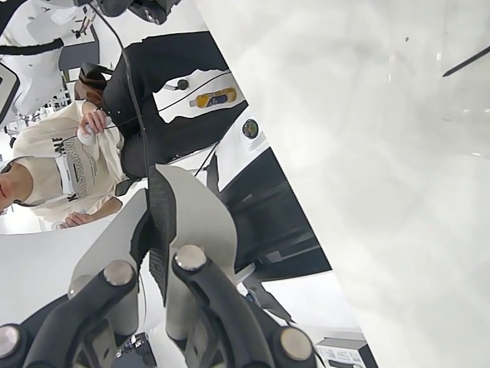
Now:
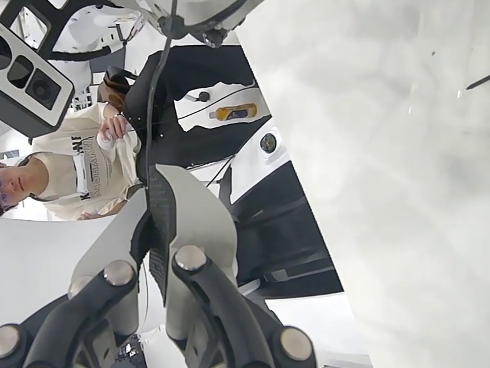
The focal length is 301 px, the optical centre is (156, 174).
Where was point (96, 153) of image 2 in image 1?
[79, 152]
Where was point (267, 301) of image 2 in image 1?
[264, 284]
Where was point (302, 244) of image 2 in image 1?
[292, 225]
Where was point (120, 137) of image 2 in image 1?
[101, 131]
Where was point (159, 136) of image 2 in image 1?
[141, 130]
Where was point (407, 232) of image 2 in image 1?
[391, 219]
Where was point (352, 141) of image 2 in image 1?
[331, 132]
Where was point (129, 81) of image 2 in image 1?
[106, 76]
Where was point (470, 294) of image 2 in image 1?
[456, 277]
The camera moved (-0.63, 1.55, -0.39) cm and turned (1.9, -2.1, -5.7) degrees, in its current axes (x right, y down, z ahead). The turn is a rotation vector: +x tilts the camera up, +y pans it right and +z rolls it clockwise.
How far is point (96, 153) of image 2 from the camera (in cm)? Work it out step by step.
In image 1: (79, 152)
Lens distortion: small
Corrected for the turn = (79, 152) rotated by (-1.9, 2.1, 5.7) degrees = (93, 155)
Parallax in x = 93 - 96 = -3 px, too small to triangulate
Depth by eye ≈ 108.9 cm
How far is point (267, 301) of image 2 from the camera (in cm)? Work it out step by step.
In image 1: (264, 284)
Lens distortion: small
Corrected for the turn = (264, 284) rotated by (-1.9, 2.1, 5.7) degrees = (266, 308)
Parallax in y = 308 - 301 = 7 px, too small to triangulate
Depth by eye ≈ 80.6 cm
